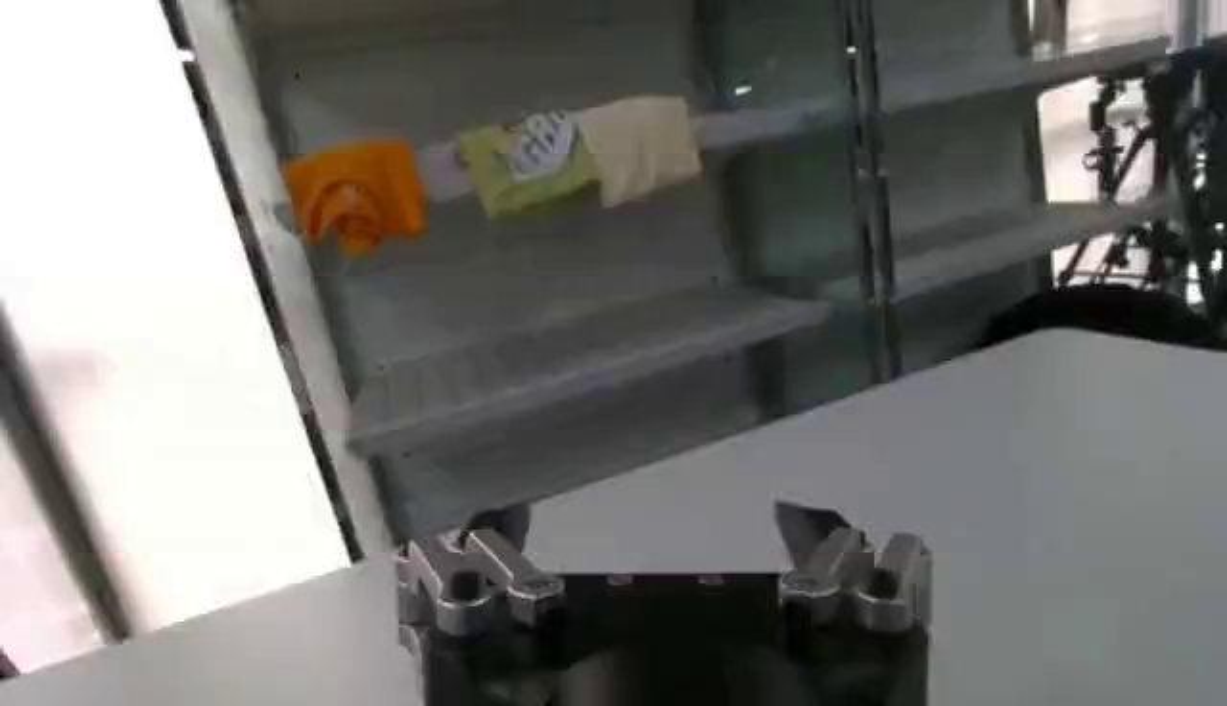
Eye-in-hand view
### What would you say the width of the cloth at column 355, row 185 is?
7.1in

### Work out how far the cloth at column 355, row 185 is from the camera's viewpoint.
36.1in

